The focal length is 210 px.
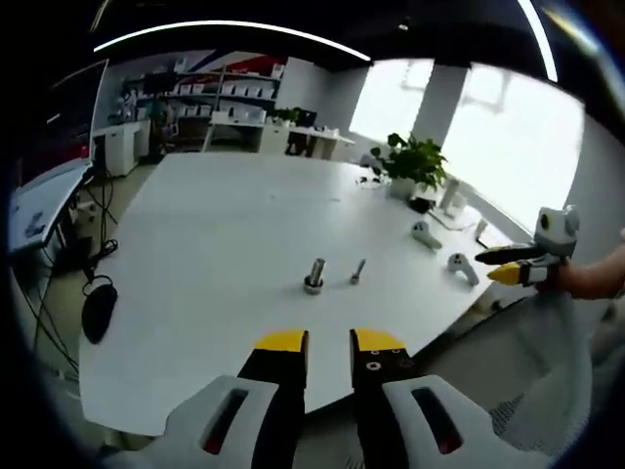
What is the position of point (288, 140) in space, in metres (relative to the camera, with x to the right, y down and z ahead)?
(-0.698, -1.813, 3.469)

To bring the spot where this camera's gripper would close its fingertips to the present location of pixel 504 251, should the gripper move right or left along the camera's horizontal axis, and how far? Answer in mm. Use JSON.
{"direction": "right", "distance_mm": 281}

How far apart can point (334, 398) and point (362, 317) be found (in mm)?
162

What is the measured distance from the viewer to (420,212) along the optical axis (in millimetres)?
959

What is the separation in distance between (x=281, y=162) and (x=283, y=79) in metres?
4.66

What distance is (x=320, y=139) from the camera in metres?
3.38

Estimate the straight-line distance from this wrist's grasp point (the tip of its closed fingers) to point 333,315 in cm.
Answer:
23.3

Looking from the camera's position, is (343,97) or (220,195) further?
(343,97)

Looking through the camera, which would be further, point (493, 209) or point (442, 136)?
point (442, 136)

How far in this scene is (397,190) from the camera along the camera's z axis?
104.2cm

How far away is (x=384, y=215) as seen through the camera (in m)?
0.78

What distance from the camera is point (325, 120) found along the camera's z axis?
15.175ft

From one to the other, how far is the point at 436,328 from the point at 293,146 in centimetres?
384.7

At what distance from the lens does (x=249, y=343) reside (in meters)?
0.26

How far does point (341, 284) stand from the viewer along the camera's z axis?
0.41 meters

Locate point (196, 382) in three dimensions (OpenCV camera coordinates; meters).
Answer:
(-0.167, 0.185, 0.178)

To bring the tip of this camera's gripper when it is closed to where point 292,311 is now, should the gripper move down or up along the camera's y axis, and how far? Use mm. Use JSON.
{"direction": "down", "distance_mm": 70}

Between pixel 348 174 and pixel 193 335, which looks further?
pixel 348 174

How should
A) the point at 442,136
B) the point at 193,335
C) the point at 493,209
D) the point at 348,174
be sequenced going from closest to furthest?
the point at 193,335 < the point at 348,174 < the point at 493,209 < the point at 442,136

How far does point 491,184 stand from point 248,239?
9.322 feet

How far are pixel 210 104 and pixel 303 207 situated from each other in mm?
5047

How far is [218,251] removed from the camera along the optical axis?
1.267ft

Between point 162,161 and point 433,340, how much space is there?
47.61 inches

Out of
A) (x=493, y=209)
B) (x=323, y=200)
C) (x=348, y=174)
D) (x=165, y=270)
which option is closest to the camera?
(x=165, y=270)

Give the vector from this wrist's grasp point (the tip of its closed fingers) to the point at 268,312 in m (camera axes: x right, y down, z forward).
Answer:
(-0.092, 0.068, 0.187)

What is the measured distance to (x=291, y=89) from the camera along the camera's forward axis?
13.654 feet

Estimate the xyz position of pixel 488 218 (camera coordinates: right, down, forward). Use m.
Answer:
(2.034, -0.255, 2.003)
